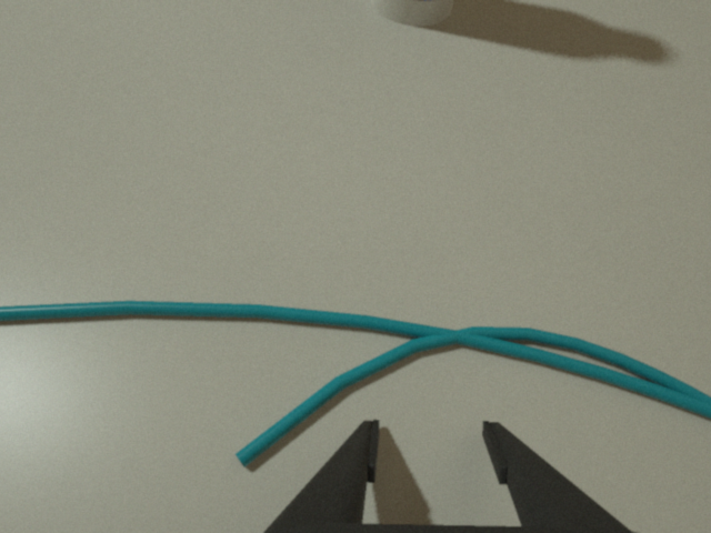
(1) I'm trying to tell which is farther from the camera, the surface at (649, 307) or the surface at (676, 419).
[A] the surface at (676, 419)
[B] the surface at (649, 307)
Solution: B
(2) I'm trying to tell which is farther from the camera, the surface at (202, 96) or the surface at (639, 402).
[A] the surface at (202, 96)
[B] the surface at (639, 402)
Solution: A
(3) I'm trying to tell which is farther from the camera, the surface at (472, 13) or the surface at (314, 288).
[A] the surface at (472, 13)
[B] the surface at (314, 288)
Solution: A
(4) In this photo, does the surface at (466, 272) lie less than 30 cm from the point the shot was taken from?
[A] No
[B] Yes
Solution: B
